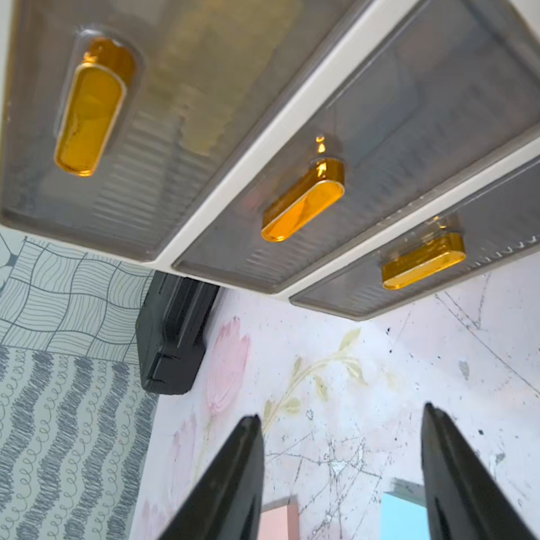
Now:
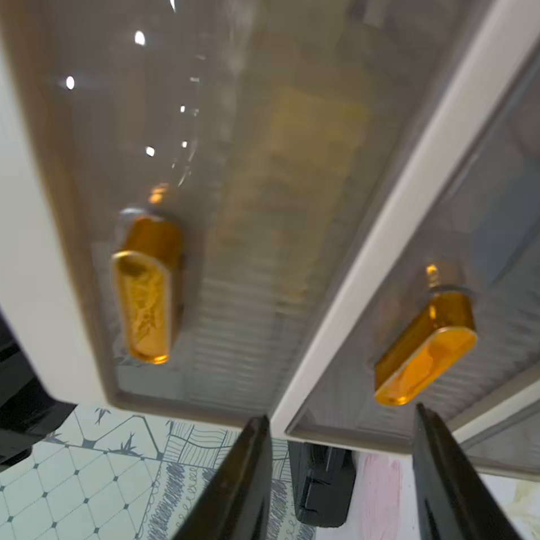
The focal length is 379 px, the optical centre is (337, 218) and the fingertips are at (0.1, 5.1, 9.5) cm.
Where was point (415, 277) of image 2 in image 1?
[310, 144]
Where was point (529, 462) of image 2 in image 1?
[354, 306]
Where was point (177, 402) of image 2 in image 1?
[70, 229]
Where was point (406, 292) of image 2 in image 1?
[301, 154]
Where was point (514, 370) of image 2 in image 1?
[361, 229]
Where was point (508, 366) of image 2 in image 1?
[358, 226]
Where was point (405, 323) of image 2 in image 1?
[295, 178]
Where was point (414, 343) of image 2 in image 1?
[300, 192]
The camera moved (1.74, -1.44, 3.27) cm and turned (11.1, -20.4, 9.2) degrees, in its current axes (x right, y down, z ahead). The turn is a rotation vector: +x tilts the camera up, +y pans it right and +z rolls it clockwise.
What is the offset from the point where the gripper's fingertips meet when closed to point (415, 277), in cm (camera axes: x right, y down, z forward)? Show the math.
Same point in image 1: (310, 144)
Lens distortion: small, but non-square pixels can throw off triangulation
Depth ~ 9.4 cm
Right of the camera = (x - centre x) * depth / focal length = (415 - 337) * 9.4 / 379 = 1.9 cm
Down from the camera = (y - centre y) * depth / focal length = (277 - 218) * 9.4 / 379 = 1.5 cm
Offset = (right, down, depth) - fingertips = (1.9, 1.5, 9.4) - (0.1, 5.1, 9.5) = (1.8, -3.6, -0.1) cm
Between the fingers? no
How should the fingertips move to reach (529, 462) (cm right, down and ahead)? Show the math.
Same point in image 1: (354, 306)
Lens distortion: small, but non-square pixels can throw off triangulation
Depth ~ 17.5 cm
Right of the camera ~ 8.9 cm
Down from the camera ~ 10.5 cm
Offset = (right, down, depth) - fingertips = (8.9, 10.5, 17.5) - (0.1, 5.1, 9.5) = (8.8, 5.4, 8.0) cm
Between the fingers? no
